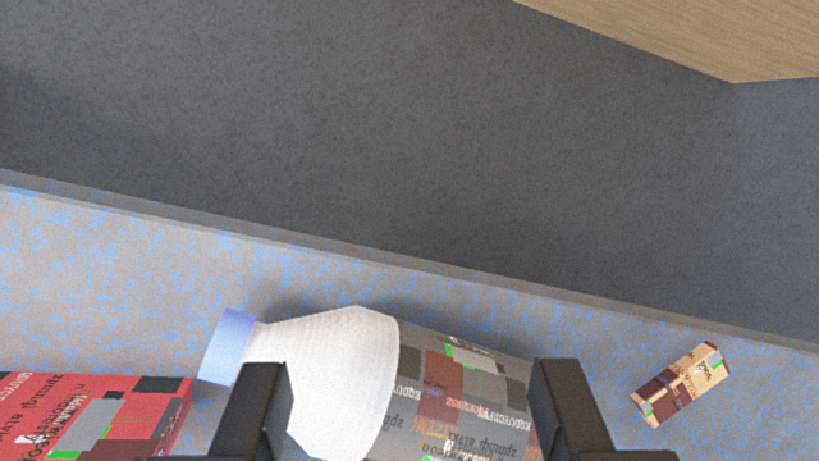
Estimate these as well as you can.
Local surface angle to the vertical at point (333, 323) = 8°
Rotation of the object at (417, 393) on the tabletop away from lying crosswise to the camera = 24°
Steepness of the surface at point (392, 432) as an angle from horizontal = 4°
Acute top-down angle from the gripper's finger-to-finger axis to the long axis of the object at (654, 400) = 34°
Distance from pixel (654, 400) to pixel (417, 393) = 0.17 m
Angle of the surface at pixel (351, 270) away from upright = 90°
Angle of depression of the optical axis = 72°
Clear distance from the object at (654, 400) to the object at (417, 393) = 0.06 m
